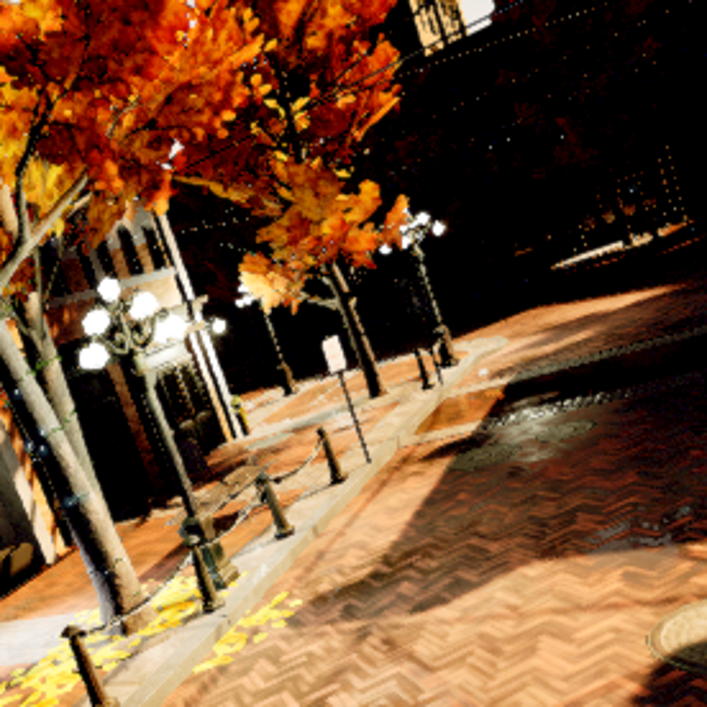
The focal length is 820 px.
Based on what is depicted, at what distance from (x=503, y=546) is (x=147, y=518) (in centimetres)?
752

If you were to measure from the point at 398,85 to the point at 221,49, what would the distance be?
2539 centimetres

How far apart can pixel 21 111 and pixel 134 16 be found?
1.36m

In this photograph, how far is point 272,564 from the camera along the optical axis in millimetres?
9290

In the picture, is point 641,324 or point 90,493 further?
point 641,324

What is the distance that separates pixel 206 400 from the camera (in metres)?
18.9

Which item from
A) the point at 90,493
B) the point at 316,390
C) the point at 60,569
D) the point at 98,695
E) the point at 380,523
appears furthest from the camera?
the point at 316,390

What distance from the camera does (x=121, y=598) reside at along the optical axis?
8394 millimetres

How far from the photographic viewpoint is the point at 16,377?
7827 millimetres

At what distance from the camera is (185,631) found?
8.03 meters

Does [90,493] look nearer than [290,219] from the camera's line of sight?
Yes

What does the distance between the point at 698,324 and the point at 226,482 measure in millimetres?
9008

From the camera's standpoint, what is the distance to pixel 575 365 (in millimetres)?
15835

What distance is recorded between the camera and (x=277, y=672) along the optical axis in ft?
22.6

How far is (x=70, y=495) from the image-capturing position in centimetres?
817

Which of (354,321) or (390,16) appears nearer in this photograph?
(354,321)

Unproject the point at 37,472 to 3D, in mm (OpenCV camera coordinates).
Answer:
(-5612, 2095, 13683)

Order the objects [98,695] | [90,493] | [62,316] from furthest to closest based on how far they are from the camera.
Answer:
[62,316]
[90,493]
[98,695]

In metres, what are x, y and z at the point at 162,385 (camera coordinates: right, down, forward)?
(-4.19, 0.71, 17.48)

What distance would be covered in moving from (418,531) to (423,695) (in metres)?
3.59

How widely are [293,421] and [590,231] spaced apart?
2137cm

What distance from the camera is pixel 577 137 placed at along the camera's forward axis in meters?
32.3

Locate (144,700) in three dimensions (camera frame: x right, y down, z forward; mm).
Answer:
(-1815, 3041, 6672)
